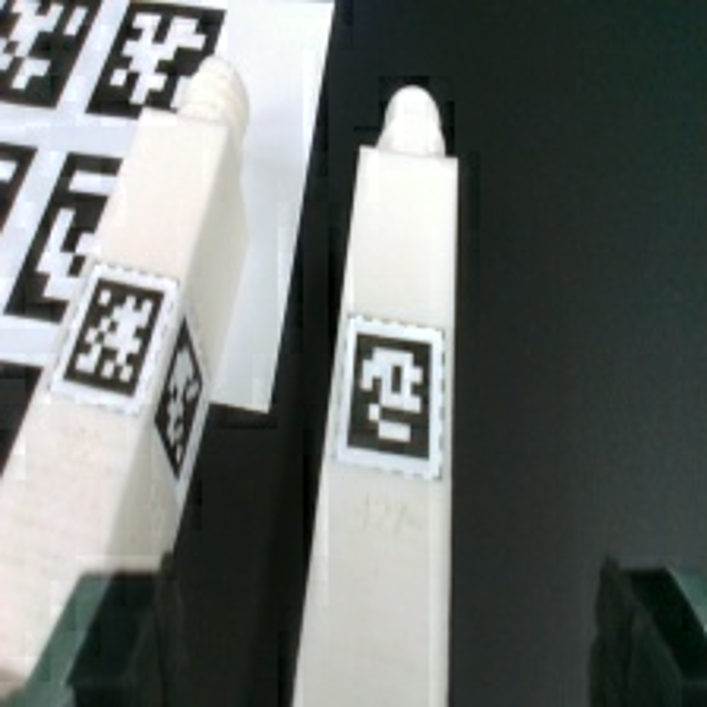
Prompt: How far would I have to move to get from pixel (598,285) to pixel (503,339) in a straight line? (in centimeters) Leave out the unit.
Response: 3.7

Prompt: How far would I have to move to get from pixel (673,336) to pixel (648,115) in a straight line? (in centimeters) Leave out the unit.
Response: 6.6

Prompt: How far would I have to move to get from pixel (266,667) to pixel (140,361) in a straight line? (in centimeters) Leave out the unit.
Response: 5.6

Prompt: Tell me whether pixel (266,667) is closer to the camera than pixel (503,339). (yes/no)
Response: yes

